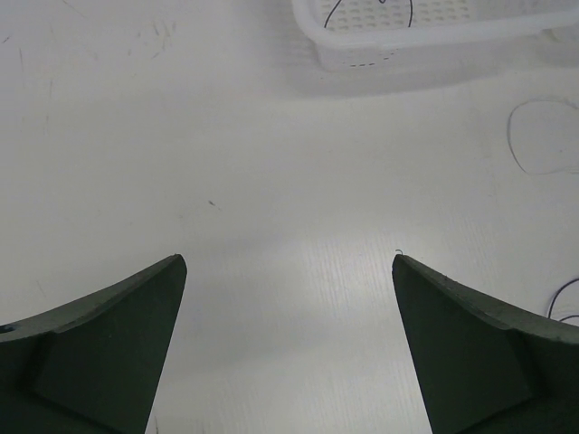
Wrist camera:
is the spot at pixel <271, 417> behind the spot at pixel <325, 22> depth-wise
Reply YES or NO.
NO
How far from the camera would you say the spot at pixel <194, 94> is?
37.8 cm
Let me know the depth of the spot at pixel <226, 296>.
34.7 cm
